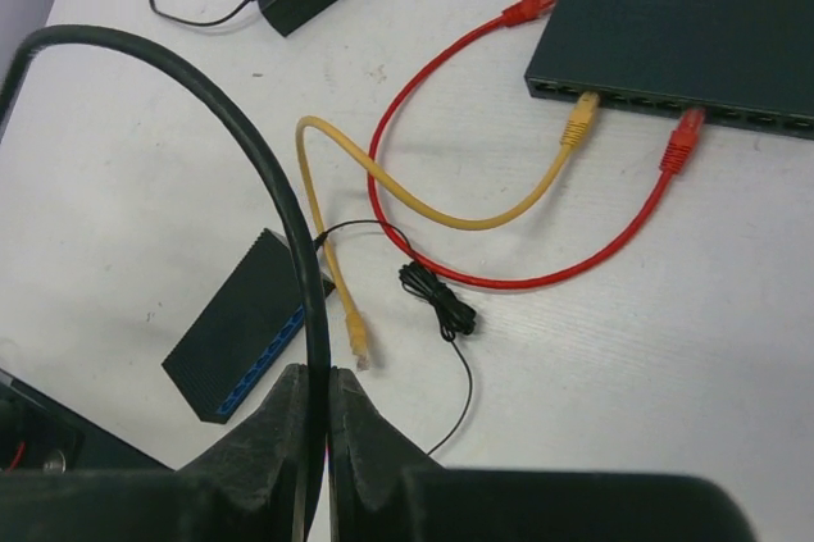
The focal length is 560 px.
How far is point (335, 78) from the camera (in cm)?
45.4
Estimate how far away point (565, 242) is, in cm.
33.8
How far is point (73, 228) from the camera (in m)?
0.583
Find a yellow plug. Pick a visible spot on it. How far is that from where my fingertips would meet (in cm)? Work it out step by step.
Where the fingertips would meet: at (317, 375), depth ≈ 14.9 cm
Yellow plug: at (580, 121), depth ≈ 33.3 cm
Ahead = object depth - fingertip depth = 33.3 - 14.9 = 18.4 cm
Right of the fingertips ≈ 15.4 cm
Down from the fingertips ≈ -13.0 cm
Straight-line distance = √(ahead² + right² + down²) = √(18.4² + 15.4² + (-13.0)²) = 27.3 cm
